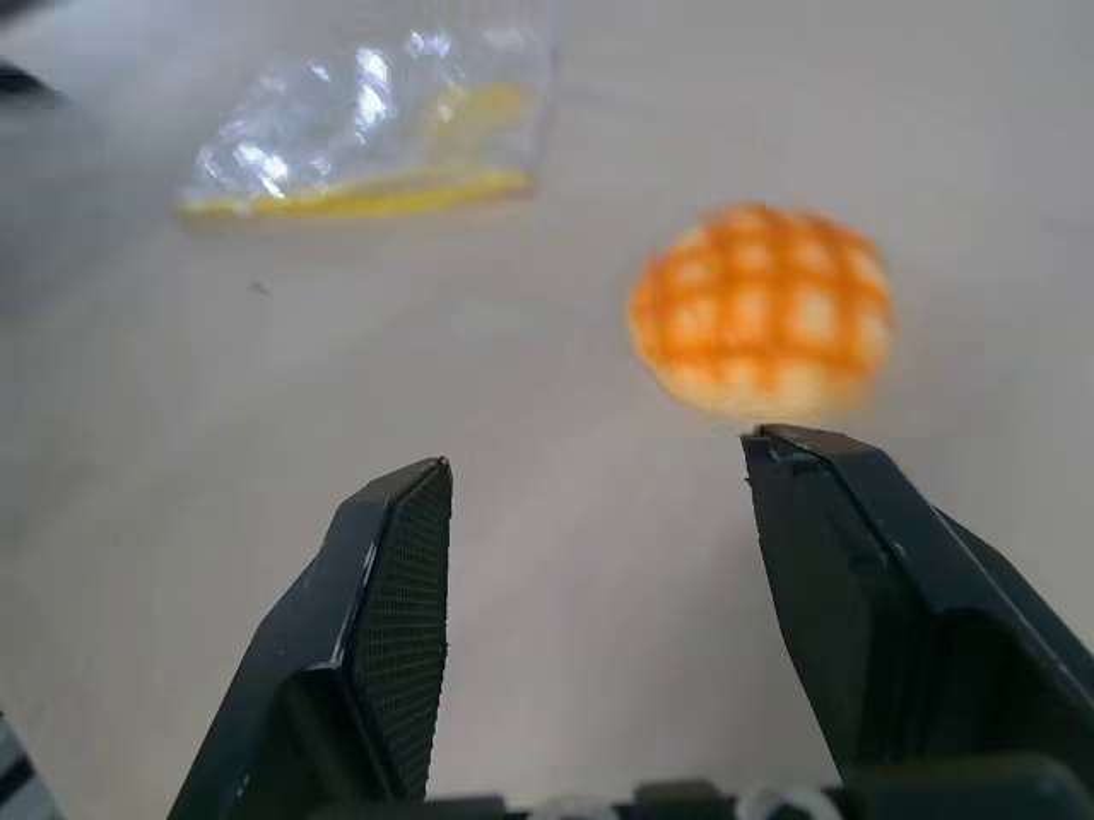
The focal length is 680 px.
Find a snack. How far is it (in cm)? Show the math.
Position in the image: (759, 308)
Edges: (631, 289), (892, 336)
Span in pixels = √((892 - 631)² + (336 - 289)²) = 265 px
Actual span ≈ 9.5 cm
Depth = focal length × actual span / span in pixels = 680 × 9.5 / 265 = 24.4 cm
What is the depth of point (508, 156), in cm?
36.5
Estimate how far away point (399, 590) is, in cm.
7.3
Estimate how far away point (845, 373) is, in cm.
23.2
